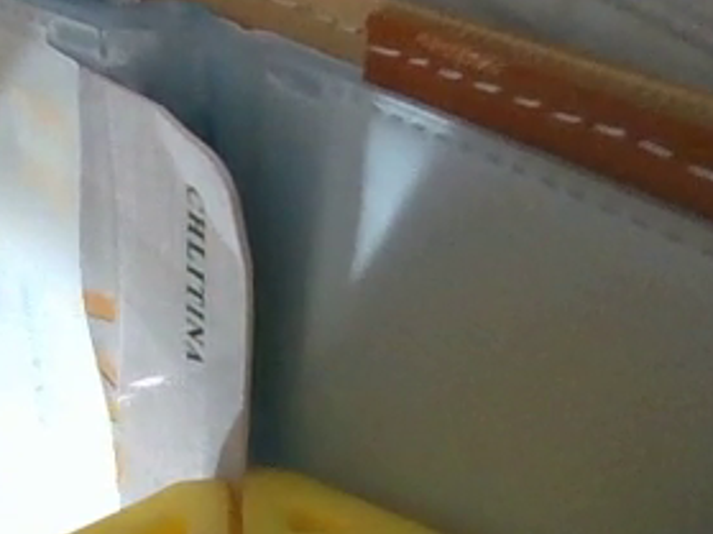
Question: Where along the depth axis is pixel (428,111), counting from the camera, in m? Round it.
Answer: 0.07 meters

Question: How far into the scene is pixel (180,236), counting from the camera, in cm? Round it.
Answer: 9 centimeters

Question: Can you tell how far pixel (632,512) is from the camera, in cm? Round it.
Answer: 8 centimeters

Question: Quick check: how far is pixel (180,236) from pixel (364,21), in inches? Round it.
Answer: 1 inch

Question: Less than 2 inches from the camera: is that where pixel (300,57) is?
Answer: no

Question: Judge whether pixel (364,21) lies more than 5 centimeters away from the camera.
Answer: yes

